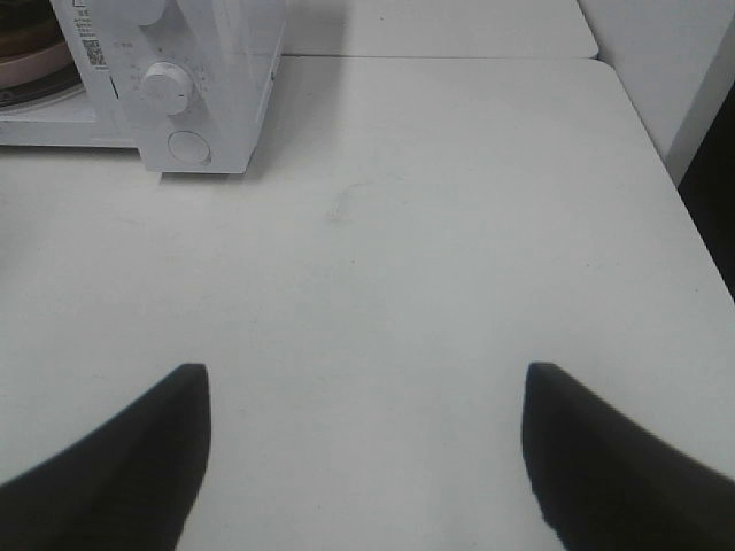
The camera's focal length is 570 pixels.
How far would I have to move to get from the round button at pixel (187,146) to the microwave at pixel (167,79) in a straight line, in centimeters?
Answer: 7.5 cm
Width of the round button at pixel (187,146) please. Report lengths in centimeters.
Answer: 3.4 cm
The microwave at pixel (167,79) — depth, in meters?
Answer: 0.441 m
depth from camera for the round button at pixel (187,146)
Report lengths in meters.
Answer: 0.506 m
